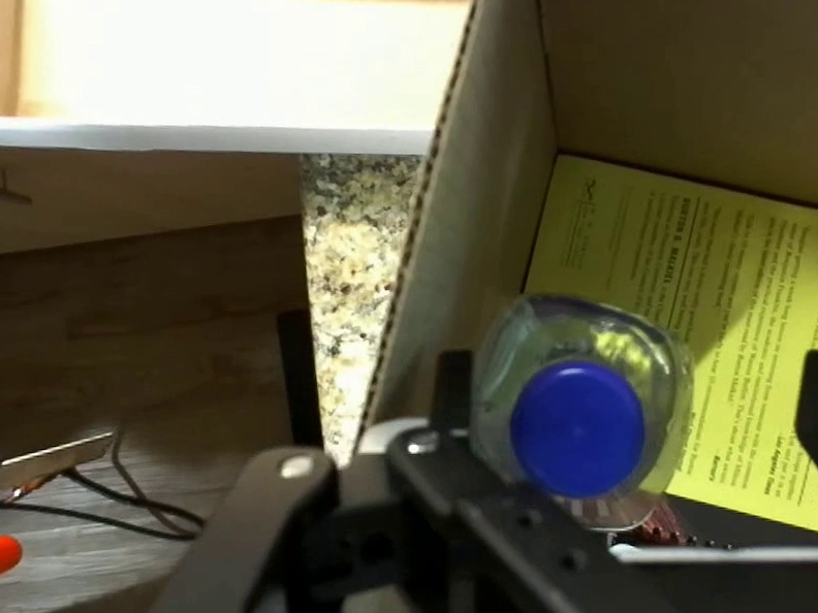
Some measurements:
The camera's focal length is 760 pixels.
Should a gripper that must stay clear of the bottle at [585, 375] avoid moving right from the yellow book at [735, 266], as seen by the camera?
no

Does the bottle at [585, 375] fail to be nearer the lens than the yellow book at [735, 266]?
no

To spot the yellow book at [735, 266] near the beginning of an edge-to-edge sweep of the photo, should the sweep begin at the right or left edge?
right

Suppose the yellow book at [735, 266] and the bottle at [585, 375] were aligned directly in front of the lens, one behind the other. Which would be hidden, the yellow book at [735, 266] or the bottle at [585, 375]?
the yellow book

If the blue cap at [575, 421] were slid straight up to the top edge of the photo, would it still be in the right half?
yes

